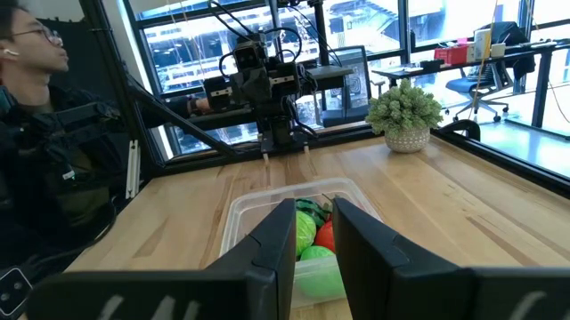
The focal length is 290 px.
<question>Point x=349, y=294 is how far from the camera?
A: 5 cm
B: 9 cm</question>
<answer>B</answer>
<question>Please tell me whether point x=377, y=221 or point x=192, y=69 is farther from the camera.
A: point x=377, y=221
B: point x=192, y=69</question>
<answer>B</answer>
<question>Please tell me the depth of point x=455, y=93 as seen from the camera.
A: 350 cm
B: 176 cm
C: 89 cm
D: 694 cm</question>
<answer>A</answer>
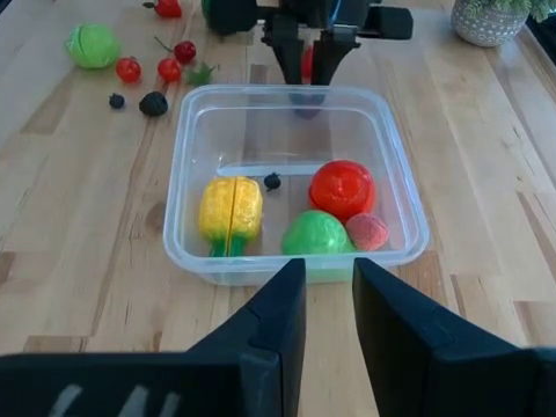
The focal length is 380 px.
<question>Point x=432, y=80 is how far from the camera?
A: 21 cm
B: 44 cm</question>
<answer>B</answer>
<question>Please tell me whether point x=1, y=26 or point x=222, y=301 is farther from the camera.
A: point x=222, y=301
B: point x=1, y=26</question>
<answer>B</answer>
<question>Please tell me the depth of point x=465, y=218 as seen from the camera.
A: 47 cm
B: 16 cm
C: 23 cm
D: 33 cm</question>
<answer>D</answer>
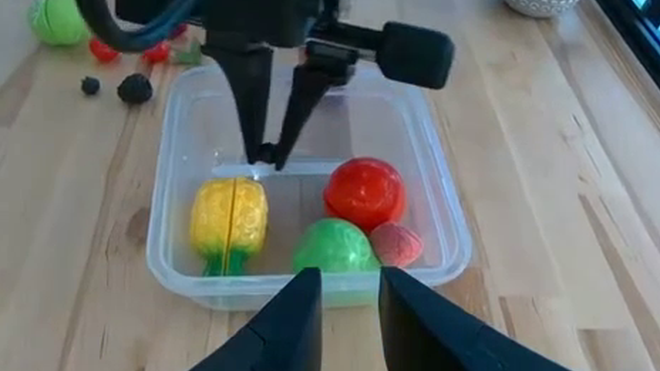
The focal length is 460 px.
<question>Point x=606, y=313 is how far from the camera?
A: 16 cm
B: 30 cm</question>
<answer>B</answer>
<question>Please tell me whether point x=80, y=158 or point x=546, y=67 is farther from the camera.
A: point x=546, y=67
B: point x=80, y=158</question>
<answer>A</answer>
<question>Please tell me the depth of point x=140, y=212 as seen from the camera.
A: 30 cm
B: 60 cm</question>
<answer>A</answer>
